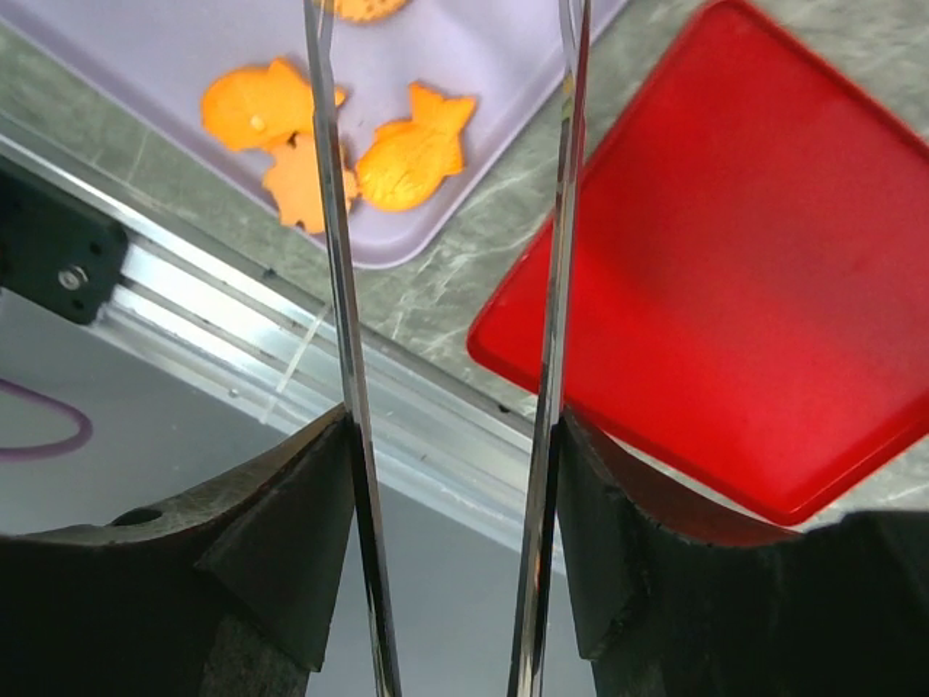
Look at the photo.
In comparison with the red lid, is the lilac plastic tray @ (150, 54) positioned left or right in the photo?
A. left
B. right
-> A. left
would the gripper's fingertips end up beyond the red lid after going 7 centimetres forward?
A. No
B. Yes
-> A. No
